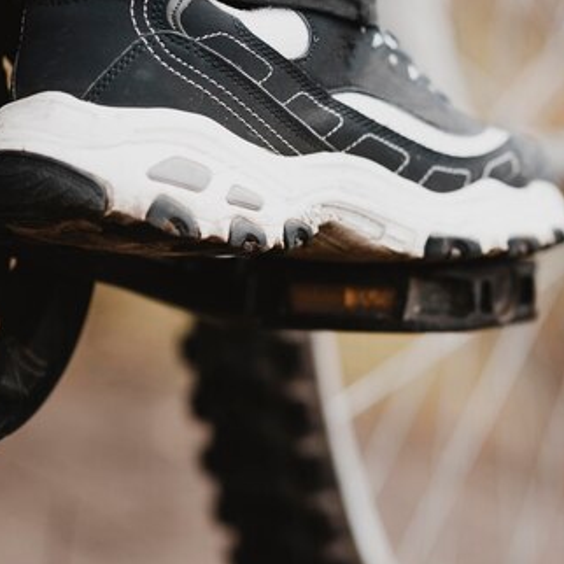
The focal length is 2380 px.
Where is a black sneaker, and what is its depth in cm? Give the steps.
Pixel: (246, 139)
Edges: (4, 107), (561, 197)
Size in pixels = sqrt((561 - 4)^2 + (197 - 107)^2) = 564 px
Actual size: about 21.4 cm
Depth = focal length * actual size / size in pixels = 2380 * 21.4 / 564 = 90.3 cm
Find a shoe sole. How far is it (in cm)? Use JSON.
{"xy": [230, 193], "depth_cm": 87.8}
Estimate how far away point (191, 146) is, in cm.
87.8
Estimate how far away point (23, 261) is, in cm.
96.9
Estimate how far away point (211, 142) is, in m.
0.884
